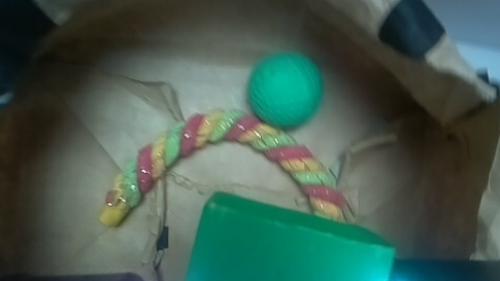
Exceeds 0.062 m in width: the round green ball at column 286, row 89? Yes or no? no
